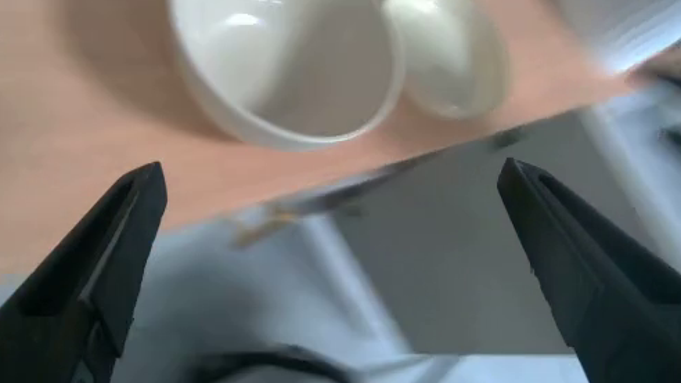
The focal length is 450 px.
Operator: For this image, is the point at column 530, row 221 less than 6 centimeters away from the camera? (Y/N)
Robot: N
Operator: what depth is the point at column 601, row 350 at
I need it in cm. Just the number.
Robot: 9.2
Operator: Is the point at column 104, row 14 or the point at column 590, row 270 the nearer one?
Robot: point at column 590, row 270
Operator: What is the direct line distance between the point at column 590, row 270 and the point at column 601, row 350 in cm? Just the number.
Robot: 1.6
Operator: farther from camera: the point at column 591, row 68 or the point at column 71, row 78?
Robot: point at column 591, row 68
